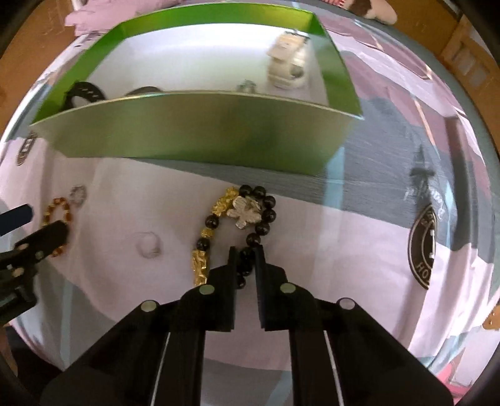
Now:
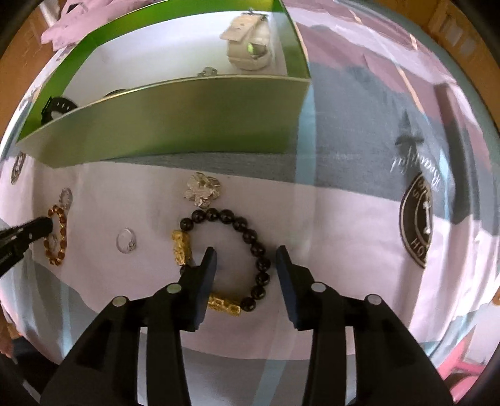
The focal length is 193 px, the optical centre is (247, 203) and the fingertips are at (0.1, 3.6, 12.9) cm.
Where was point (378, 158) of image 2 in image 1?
[394, 188]
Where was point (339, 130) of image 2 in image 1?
[362, 159]
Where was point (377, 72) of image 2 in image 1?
[397, 104]
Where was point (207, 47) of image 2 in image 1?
[244, 59]
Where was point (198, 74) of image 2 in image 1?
[239, 88]
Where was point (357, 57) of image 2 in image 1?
[380, 88]
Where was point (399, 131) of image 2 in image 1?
[414, 163]
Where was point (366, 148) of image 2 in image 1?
[384, 177]
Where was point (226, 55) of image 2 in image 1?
[265, 71]
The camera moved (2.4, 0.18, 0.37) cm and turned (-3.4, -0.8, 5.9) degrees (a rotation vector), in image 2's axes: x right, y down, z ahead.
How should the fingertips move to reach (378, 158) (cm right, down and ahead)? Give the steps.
Match in image 1: (394, 188)
Lens distortion: too large to triangulate
Depth ~ 13.5 cm
Right of the camera ~ 11.3 cm
Down from the camera ~ -3.9 cm
From the fingertips = (right, down, depth) - fingertips = (11.3, -3.9, 13.5) - (0.1, 3.6, 12.9) = (11.2, -7.5, 0.6) cm
Between the fingers? no
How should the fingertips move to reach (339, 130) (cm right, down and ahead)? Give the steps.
Match in image 1: (362, 159)
Lens distortion: too large to triangulate
Depth ~ 14.0 cm
Right of the camera ~ 7.7 cm
Down from the camera ~ -6.1 cm
From the fingertips = (right, down, depth) - fingertips = (7.7, -6.1, 14.0) - (0.1, 3.6, 12.9) = (7.6, -9.7, 1.1) cm
Between the fingers? no
